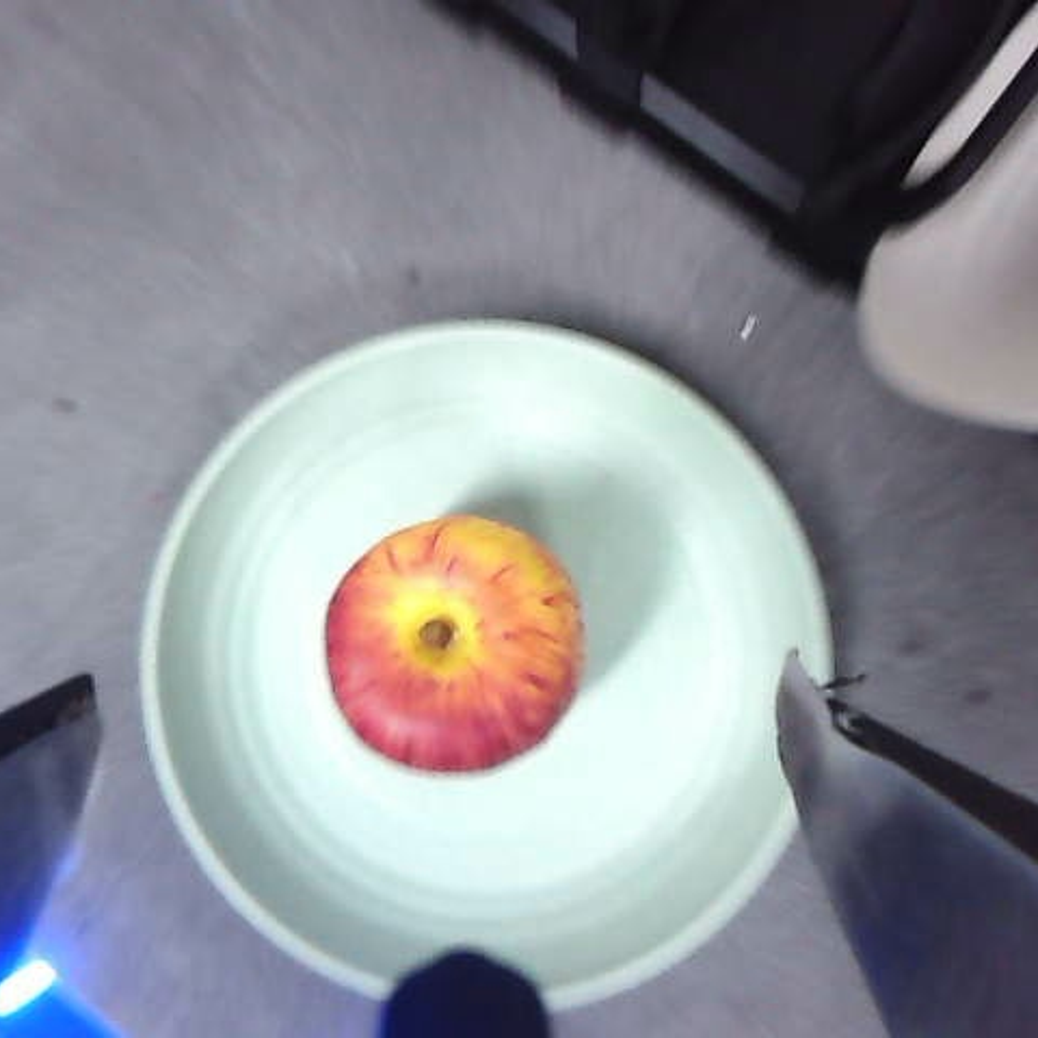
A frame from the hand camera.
Which is less likely to get stuck when fed through a small hole, the plate at (589,859) or the apple?
the apple
If someone wrote a plus sign in front of their answer for the length of the apple minus the length of the plate at (589,859), did they err?
yes
